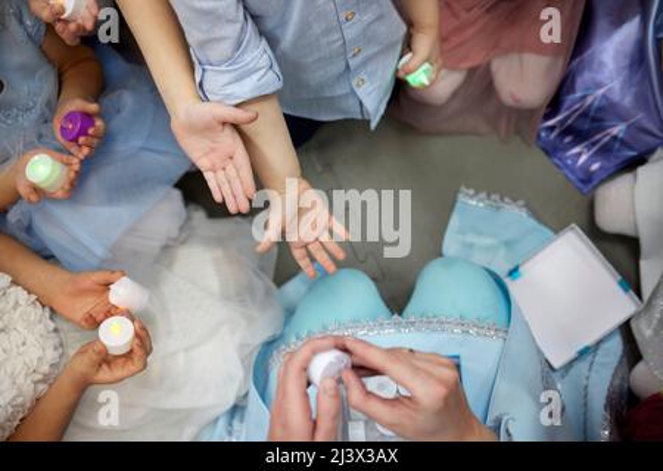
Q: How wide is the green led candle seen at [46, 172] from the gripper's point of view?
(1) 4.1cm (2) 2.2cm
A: (1)
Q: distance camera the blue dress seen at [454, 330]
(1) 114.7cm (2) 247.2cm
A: (1)
